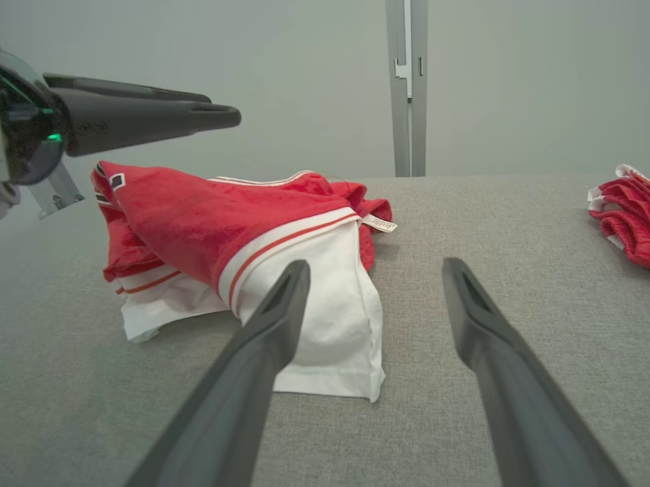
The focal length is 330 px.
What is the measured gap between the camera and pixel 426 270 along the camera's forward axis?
0.955 feet

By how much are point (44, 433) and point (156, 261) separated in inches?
5.48

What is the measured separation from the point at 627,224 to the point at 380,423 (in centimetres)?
27.3

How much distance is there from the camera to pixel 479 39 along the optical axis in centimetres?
61.7

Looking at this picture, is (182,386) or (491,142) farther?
(491,142)

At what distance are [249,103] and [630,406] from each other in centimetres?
84.5

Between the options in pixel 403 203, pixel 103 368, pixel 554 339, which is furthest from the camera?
pixel 403 203

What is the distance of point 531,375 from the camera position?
62 millimetres

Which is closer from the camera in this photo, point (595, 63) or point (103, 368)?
point (103, 368)

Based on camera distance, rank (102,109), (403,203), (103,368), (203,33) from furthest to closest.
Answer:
(203,33) → (403,203) → (103,368) → (102,109)

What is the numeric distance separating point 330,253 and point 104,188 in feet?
0.62

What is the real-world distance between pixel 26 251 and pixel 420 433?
1.766 feet

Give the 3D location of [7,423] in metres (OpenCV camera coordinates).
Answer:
(-0.233, 0.133, 0.258)

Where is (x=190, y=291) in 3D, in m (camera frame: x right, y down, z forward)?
(-0.110, 0.040, 0.290)

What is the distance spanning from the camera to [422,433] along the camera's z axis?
0.623 ft

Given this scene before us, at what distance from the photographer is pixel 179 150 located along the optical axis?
0.93 m

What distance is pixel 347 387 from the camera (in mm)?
219

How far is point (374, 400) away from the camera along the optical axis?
0.21 metres

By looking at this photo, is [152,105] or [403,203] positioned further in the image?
[403,203]

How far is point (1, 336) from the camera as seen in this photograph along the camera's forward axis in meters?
0.33

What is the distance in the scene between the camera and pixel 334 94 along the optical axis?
74.9cm

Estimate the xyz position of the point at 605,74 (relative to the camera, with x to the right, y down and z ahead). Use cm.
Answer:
(54.8, -33.3, 58.0)

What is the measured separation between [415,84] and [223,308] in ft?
2.07
